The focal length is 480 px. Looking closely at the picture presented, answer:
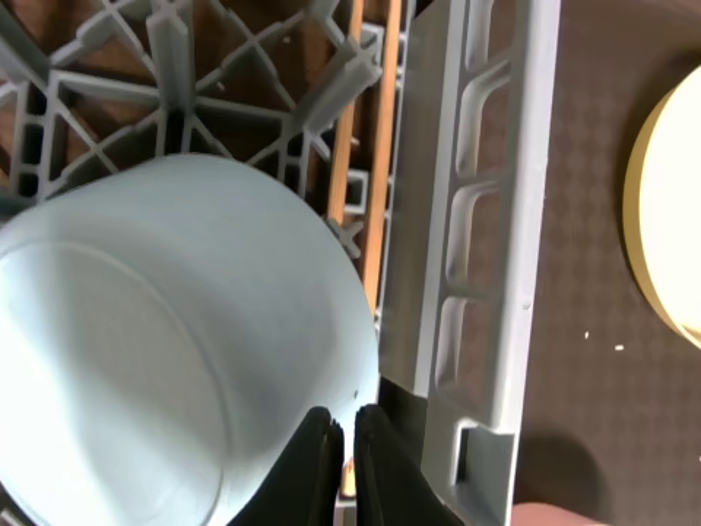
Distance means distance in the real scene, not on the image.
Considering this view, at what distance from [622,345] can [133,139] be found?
28.0 cm

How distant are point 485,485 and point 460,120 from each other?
12.6 cm

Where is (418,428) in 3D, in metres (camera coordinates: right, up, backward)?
(0.027, -0.065, -0.187)

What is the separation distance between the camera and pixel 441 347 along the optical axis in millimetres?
175

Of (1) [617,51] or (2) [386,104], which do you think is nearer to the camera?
(2) [386,104]

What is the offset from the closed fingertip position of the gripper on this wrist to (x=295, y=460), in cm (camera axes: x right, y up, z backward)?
(-0.5, 0.5, 2.7)

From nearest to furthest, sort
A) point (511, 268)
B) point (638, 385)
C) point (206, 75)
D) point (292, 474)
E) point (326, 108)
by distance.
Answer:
1. point (292, 474)
2. point (511, 268)
3. point (326, 108)
4. point (206, 75)
5. point (638, 385)

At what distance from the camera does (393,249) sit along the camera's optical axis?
215 millimetres

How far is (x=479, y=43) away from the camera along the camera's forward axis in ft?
0.560

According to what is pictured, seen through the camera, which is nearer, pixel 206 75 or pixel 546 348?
pixel 206 75

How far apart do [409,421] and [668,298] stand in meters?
0.195

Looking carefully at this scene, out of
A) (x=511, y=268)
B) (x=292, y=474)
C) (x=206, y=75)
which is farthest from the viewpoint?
(x=206, y=75)

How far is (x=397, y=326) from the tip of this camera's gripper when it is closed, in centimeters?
11.1

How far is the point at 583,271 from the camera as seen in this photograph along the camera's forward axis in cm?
27.0

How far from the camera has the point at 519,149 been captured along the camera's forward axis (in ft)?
0.475

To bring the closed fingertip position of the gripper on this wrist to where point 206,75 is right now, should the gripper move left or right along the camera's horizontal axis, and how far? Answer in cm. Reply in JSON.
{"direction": "left", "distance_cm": 5.7}

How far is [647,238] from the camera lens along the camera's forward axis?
280mm

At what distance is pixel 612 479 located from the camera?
0.280m

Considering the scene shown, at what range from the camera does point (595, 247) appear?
0.892 ft

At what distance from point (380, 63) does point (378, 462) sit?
188mm

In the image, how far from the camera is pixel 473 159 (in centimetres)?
17.2

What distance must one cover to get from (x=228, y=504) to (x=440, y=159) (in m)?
0.141

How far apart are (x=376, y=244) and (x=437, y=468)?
0.307 feet

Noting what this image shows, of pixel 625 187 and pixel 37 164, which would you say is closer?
pixel 37 164

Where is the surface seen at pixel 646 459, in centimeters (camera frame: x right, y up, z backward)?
(17.9, -11.9, -28.8)

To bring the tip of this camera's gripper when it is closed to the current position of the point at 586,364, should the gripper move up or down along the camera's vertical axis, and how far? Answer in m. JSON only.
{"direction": "down", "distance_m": 0.024}

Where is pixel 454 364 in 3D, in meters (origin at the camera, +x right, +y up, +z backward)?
(0.037, -0.036, -0.170)
